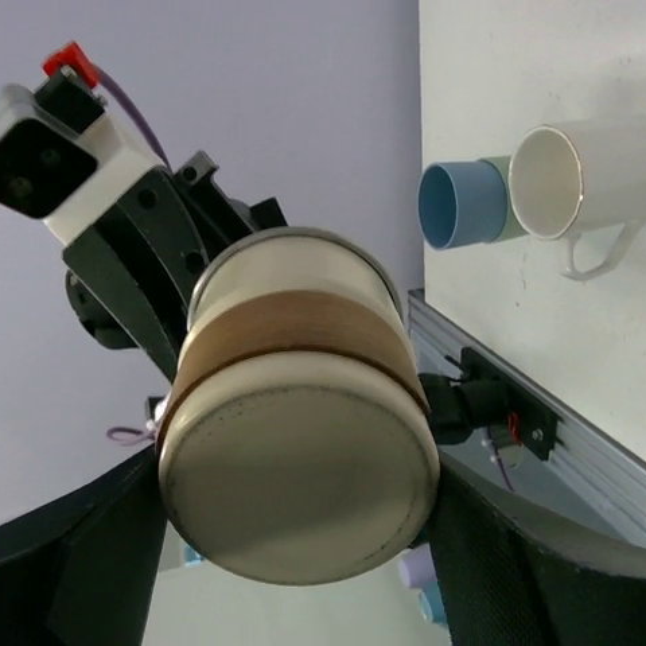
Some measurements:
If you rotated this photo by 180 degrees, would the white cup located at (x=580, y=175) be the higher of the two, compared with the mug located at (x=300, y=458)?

No

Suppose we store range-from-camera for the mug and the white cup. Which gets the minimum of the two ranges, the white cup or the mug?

The mug

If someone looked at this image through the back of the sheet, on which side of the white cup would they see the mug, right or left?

Right

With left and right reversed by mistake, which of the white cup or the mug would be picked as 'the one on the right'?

The mug

